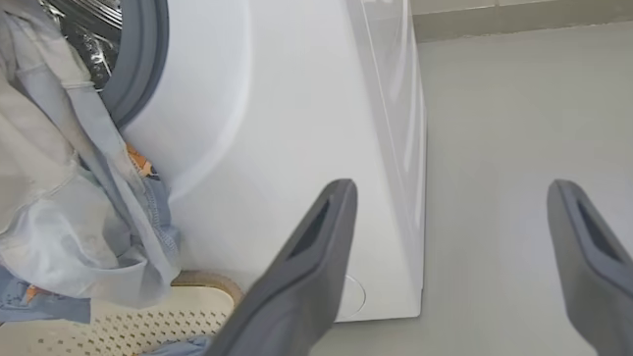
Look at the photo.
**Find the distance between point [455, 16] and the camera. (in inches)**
37.9 inches.

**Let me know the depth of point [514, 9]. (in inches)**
36.4 inches.

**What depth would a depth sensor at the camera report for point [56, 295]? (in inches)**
17.3 inches.

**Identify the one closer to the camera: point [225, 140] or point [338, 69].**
Point [338, 69].

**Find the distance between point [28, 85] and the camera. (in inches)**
15.6 inches.

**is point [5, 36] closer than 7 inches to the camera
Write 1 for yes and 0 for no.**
0

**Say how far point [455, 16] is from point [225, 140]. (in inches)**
28.7 inches.

